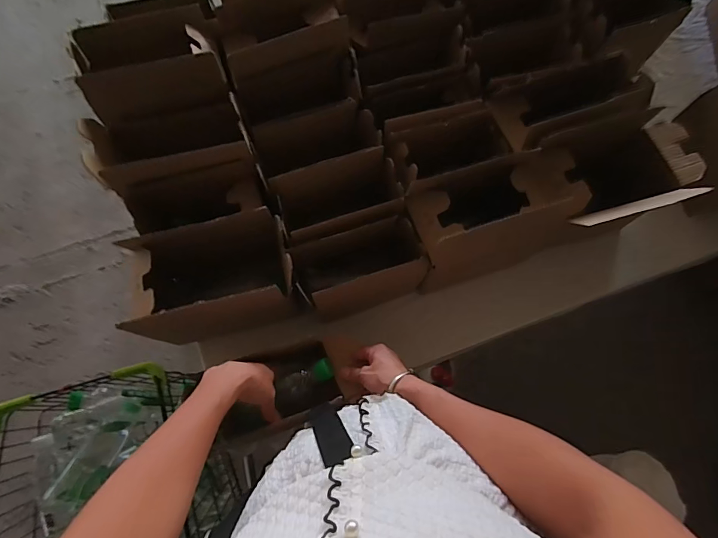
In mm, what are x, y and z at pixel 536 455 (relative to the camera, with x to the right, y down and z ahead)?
(158, 167, 356)

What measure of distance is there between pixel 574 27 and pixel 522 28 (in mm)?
97

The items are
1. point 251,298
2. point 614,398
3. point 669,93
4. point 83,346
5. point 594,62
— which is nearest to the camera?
point 251,298

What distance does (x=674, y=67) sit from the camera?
3.243 ft

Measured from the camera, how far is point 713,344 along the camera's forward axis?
139.7 centimetres

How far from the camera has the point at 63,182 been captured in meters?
1.650

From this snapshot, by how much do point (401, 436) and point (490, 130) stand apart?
0.540 m

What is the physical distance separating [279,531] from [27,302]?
5.905 feet

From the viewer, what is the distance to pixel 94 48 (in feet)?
2.300

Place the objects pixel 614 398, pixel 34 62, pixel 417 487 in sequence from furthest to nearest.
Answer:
pixel 34 62 → pixel 614 398 → pixel 417 487

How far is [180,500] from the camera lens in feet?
1.181

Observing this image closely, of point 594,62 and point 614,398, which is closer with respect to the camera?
point 594,62

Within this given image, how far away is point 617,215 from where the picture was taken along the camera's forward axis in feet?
2.062

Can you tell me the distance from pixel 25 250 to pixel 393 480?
189.8cm

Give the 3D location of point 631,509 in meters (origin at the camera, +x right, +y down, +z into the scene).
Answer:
(0.202, 0.178, 0.296)

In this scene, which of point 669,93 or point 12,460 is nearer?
point 12,460

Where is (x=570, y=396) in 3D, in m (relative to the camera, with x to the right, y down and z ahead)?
(0.753, 0.455, 1.422)

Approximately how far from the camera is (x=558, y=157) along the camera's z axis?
679 mm

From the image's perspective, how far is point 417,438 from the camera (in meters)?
0.391

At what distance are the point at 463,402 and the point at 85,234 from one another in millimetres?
1805

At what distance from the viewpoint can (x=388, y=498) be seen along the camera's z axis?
0.916 ft

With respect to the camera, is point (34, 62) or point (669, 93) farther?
point (34, 62)

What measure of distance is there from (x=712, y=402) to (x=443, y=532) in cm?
167.7
